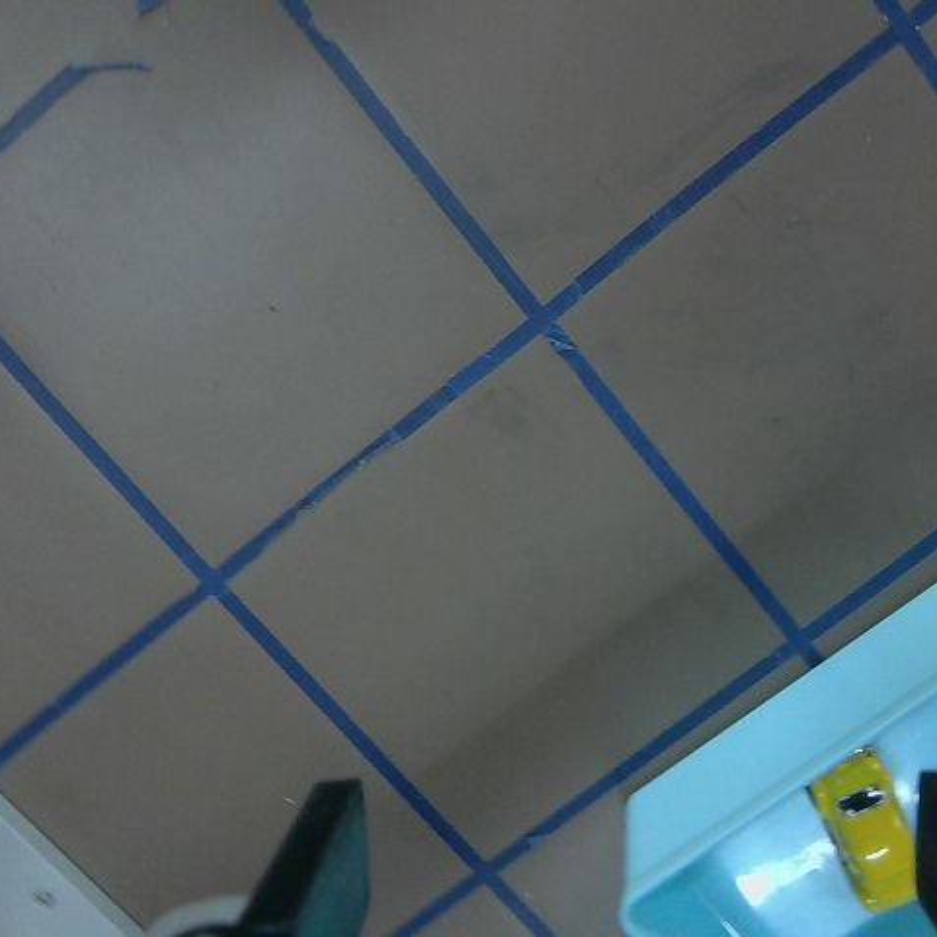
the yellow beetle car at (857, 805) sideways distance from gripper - Right: 15.0cm.
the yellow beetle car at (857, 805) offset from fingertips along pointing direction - 33.5cm.
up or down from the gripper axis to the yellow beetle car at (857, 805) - Down.
